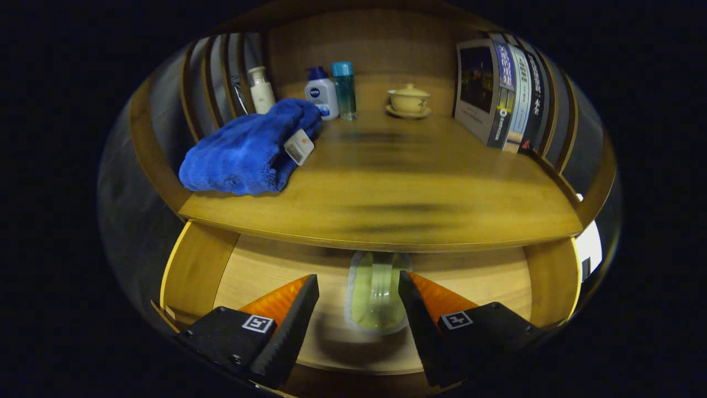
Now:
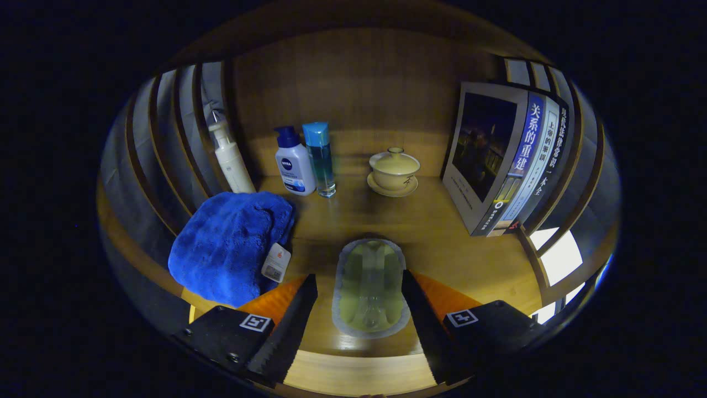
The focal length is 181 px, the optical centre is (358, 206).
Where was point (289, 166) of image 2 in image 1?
[317, 93]
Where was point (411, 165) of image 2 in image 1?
[424, 92]
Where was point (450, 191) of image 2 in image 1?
[462, 121]
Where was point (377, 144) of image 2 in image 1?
[393, 85]
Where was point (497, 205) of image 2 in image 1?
[502, 113]
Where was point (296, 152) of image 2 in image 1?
[324, 82]
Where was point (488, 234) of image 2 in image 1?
[503, 147]
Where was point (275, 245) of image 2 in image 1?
[301, 131]
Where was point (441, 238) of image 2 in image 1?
[459, 144]
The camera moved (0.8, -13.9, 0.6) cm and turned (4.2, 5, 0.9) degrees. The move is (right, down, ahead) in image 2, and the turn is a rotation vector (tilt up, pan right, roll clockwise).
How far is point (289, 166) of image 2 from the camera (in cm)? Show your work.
Match in image 1: (317, 93)
Lens distortion: too large to triangulate
Depth: about 26.9 cm
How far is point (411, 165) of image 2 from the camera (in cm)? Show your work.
Match in image 1: (424, 92)
Lens distortion: too large to triangulate
Depth: about 26.6 cm
